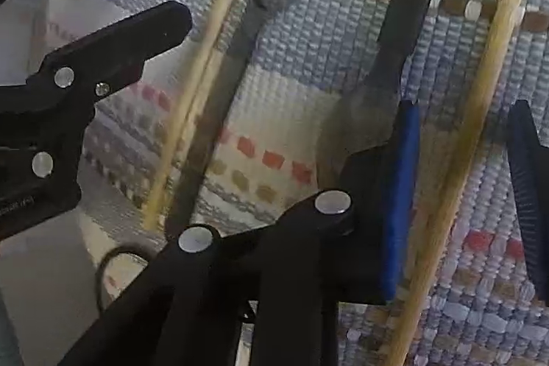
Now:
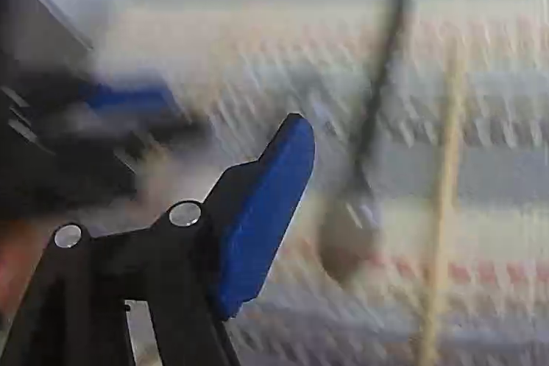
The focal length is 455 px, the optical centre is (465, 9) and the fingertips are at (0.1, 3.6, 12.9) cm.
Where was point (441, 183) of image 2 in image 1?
[479, 86]
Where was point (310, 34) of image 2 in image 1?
out of view
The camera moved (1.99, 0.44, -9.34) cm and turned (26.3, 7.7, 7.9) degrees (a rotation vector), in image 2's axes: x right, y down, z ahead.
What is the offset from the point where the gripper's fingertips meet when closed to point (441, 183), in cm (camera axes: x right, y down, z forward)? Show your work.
Match in image 1: (479, 86)
Lens distortion: small
Corrected for the turn = (479, 86) rotated by (-26.3, -7.7, -7.9) degrees = (443, 340)
Disparity in y = 340 - 183 = 157 px
Pixels from centre = 340 - 9 = 331 px
Depth = (focal length * move down - pixels from centre * move ahead) / disparity = (455 * 0.44 - 331 * (-9.34)) / 157 = (200.2 - (-3091.54)) / 157 = 3291.74 / 157 = 21.0 cm
Right of the camera ≈ -1.2 cm
Down from the camera ≈ 8.5 cm
From the fingertips = (right, down, depth) - fingertips = (-1.2, 8.5, 21.0) - (0.1, 3.6, 12.9) = (-1.3, 4.9, 8.1) cm
Between the fingers? no
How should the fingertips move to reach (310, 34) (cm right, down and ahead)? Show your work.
Match in image 1: out of view, so can't triangulate
Depth by eye ≈ 27.2 cm
Right of the camera ≈ -9.7 cm
Down from the camera ≈ 1.6 cm
From the fingertips = (right, down, depth) - fingertips = (-9.7, 1.6, 27.2) - (0.1, 3.6, 12.9) = (-9.8, -2.0, 14.3) cm
Between the fingers? no
